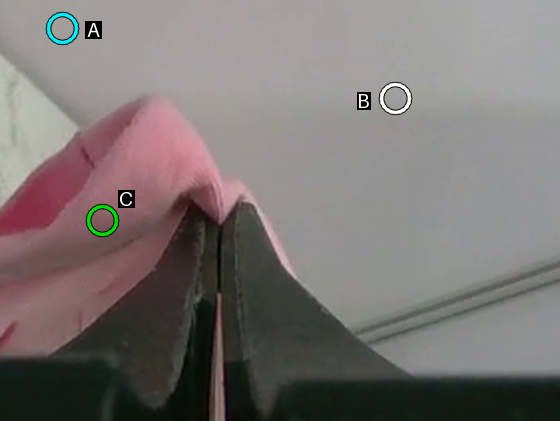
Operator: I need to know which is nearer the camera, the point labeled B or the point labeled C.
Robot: the point labeled C
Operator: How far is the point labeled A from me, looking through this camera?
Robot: ~0.821 m
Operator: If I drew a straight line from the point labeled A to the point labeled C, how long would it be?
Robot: ~0.719 m
